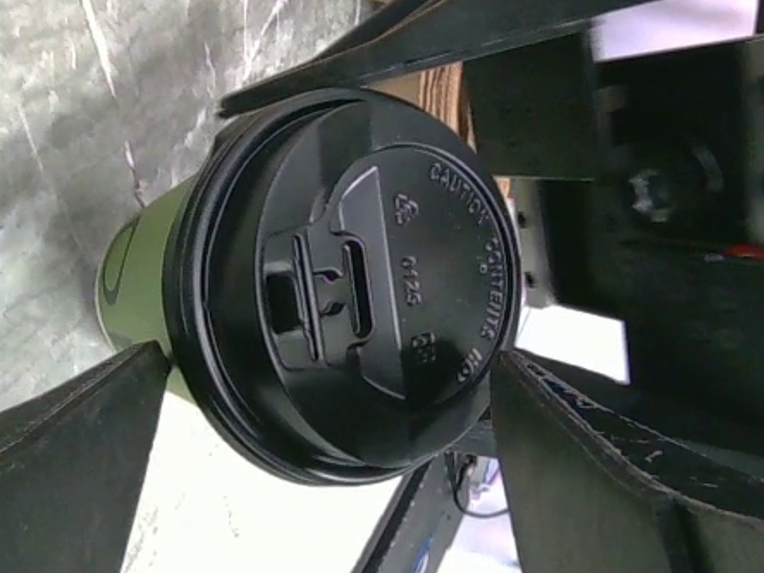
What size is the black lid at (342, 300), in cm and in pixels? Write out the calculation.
True span ≈ 8.3 cm
Endpoints: (342, 92), (342, 480)
Span in pixels = 480 − 92 = 388 px
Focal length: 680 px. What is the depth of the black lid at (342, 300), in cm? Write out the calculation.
Depth = focal length × true span ÷ span in pixels = 680 × 8.3 ÷ 388 = 14.5 cm
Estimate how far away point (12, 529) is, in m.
0.085
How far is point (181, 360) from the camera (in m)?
0.135
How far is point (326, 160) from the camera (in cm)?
13.6
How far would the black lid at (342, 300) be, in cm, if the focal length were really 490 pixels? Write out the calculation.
Depth = focal length × true span ÷ span in pixels = 490 × 8.3 ÷ 388 = 10.5 cm
